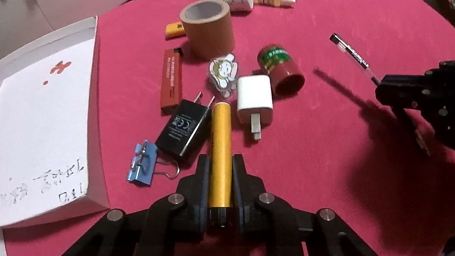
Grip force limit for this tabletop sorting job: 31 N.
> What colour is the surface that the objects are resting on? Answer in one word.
Pink
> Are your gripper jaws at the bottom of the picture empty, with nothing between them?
No, there is a yellow cylindrical object between them.
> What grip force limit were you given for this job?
31 N
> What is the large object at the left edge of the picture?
It is a white box or box lid with some marks on it.
> For this image, determine the depth of the blue binder clip at <143, 163>. Roughly is fine.
137 millimeters
